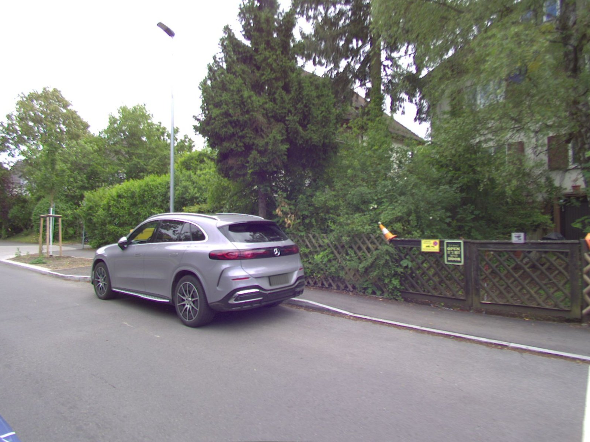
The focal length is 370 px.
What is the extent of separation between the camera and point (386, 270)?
22.6ft

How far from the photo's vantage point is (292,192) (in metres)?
10.3

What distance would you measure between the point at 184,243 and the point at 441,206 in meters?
5.55

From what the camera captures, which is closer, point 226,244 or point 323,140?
point 226,244

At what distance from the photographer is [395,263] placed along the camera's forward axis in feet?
22.8

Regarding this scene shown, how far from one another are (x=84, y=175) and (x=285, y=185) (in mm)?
26333

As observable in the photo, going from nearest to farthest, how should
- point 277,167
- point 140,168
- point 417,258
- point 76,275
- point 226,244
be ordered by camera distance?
point 226,244 → point 417,258 → point 277,167 → point 76,275 → point 140,168

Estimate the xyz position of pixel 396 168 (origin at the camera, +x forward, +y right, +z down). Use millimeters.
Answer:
(9209, 2481, -1254)

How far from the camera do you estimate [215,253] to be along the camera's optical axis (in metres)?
5.01

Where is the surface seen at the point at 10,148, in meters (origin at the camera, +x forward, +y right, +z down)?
(35.22, -28.73, -7.13)

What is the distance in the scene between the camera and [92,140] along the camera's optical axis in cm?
3204

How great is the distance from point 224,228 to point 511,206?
890 cm

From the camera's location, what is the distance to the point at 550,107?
609 centimetres

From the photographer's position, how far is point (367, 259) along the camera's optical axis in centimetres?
725

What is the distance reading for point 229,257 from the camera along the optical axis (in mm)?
4874

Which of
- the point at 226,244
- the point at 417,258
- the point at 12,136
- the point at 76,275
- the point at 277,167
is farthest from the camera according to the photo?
the point at 12,136

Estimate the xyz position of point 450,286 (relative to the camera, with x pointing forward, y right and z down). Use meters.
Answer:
(6.90, 2.82, 1.15)

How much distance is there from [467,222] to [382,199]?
311 cm

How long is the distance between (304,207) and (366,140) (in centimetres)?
237

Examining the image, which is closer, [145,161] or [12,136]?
[145,161]

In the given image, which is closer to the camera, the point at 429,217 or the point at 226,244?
the point at 226,244

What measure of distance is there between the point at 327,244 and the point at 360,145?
3320 millimetres

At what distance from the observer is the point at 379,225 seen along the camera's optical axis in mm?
7630
